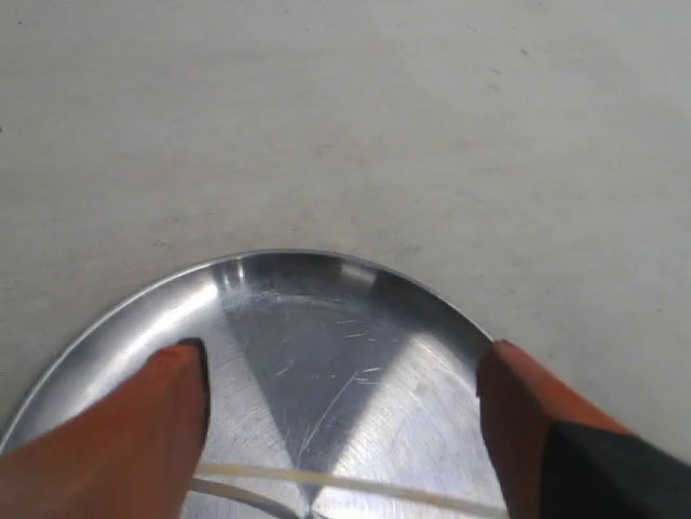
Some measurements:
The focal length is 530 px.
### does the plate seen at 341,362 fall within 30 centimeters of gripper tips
Yes

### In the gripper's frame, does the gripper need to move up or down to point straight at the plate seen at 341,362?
Down

